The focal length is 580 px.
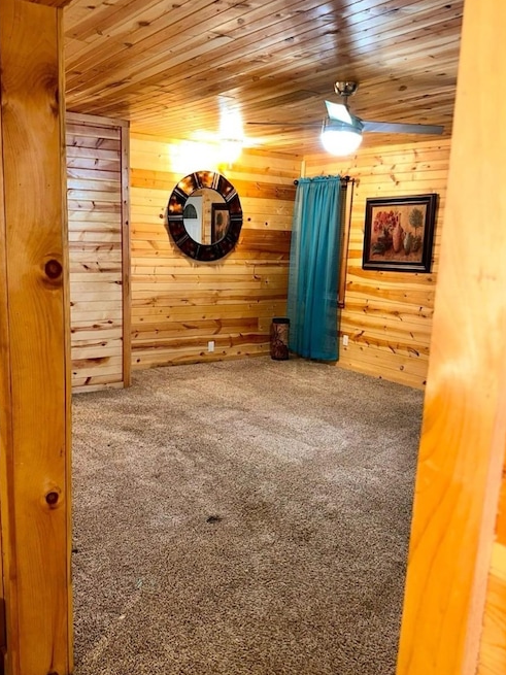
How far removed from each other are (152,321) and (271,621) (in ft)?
13.9

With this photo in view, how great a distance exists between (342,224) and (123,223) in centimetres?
247

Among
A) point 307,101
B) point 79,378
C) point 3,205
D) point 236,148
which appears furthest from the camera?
point 236,148

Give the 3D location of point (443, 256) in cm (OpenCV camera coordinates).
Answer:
(20, -9, 62)

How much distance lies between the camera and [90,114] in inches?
195

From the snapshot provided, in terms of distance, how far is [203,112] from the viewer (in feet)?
15.5

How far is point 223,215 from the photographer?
6.44m

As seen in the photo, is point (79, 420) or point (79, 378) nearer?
point (79, 420)

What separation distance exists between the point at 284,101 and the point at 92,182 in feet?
6.13

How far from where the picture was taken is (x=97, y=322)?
5256 millimetres

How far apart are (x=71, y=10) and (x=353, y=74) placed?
63.4 inches

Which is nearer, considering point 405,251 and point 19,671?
point 19,671

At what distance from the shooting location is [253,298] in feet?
22.6

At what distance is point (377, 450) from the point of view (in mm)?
4039

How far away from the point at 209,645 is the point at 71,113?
428 centimetres

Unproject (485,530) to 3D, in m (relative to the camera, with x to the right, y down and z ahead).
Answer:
(0.24, 0.20, 0.60)

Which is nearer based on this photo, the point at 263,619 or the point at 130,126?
the point at 263,619

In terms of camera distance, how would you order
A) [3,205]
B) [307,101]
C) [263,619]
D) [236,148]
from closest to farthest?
1. [3,205]
2. [263,619]
3. [307,101]
4. [236,148]

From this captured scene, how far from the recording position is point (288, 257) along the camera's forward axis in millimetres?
7136

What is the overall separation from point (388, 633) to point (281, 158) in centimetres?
566

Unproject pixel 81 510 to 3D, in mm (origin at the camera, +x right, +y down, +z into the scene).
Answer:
(-893, 904, 2993)

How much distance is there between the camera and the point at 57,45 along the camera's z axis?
1658mm

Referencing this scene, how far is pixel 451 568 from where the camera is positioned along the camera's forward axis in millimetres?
629
